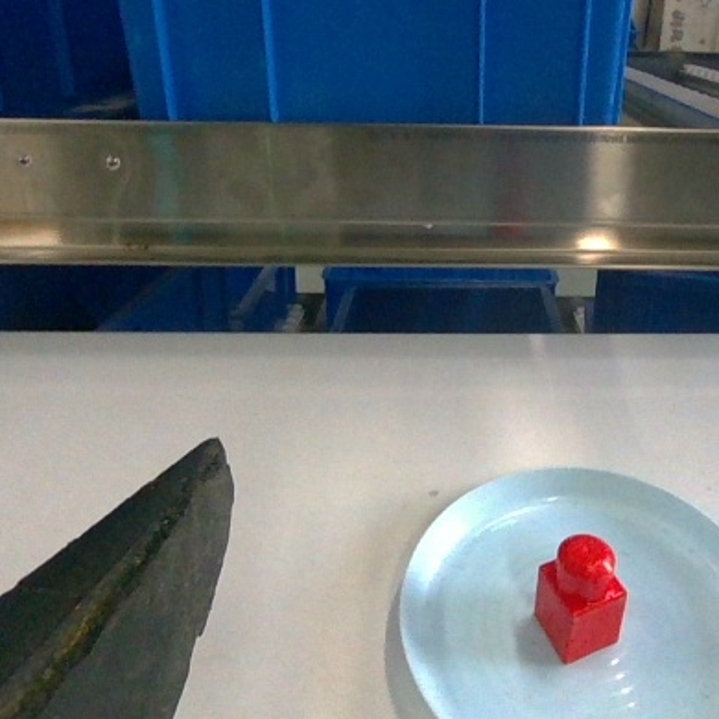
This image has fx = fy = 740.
To line the gripper up with the pale blue plate, it should move 97 mm right and 246 mm down.
To line the gripper up with the red single-stud block, it should move 40 mm right and 211 mm down.
The red single-stud block lies ahead of the gripper tips, along the gripper axis, by 142 mm.
Relative to the camera, the pale blue plate sits at a depth of 344 mm.
